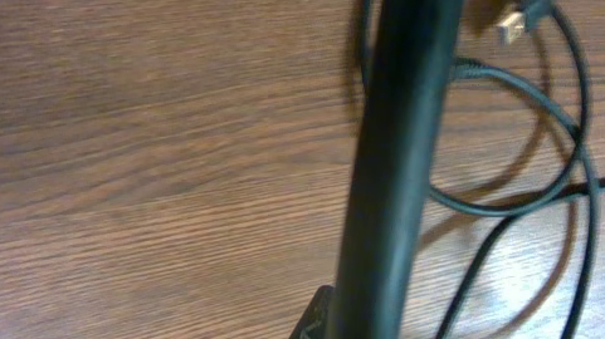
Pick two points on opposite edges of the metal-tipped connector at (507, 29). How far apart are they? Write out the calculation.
Real size ≈ 1.7 cm
Opposite edges: (499, 36), (523, 18)
Size in pixels = √((523 − 499)² + (36 − 18)²) = 30 px
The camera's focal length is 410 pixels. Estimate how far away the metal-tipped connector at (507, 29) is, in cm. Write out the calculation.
Distance from the camera = focal length × real size / size in pixels = 410 × 1.7 / 30 = 23.2 cm
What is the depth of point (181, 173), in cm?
17.0
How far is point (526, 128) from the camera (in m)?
0.224
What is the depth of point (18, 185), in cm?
15.3
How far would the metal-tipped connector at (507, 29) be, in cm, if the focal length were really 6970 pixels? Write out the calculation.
Distance from the camera = focal length × real size / size in pixels = 6970 × 1.7 / 30 = 395.0 cm
